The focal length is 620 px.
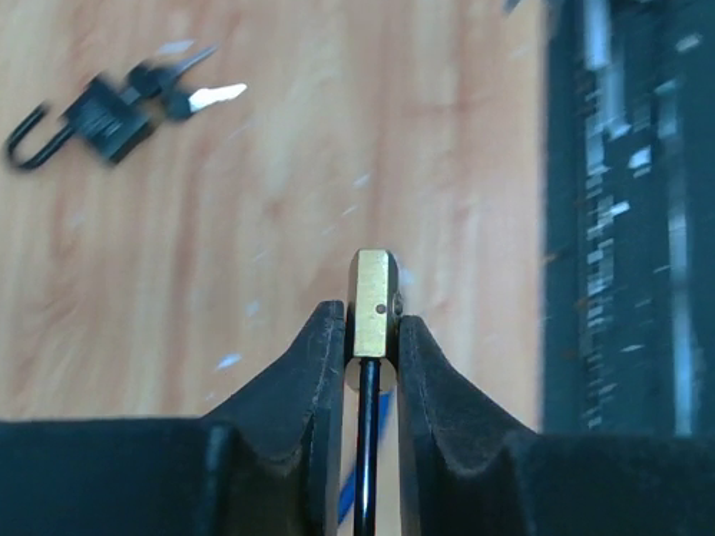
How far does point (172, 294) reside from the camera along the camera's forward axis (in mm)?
464

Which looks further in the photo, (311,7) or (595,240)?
(311,7)

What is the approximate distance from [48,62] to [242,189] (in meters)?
0.194

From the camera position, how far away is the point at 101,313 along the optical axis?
464 mm

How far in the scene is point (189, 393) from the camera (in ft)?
1.485

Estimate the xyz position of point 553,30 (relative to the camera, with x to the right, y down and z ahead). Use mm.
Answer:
(161, -194, 494)

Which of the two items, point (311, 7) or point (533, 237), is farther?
point (311, 7)

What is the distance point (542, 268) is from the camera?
1.519 ft

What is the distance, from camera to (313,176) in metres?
0.475

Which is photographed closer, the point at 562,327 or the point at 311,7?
the point at 562,327

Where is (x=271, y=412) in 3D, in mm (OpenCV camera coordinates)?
(-12, 20, 85)

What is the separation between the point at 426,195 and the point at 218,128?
0.559 ft

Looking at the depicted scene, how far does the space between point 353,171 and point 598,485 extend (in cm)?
45.1

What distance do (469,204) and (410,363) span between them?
1.224ft

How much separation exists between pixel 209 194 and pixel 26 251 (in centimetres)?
14.4

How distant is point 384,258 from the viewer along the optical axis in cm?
14.2

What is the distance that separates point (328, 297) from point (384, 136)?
132 mm

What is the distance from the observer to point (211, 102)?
0.486 meters

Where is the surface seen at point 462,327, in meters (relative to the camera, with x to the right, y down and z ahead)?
(0.077, 0.043, 0.454)

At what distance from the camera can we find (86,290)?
467 millimetres

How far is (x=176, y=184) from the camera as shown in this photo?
478 mm
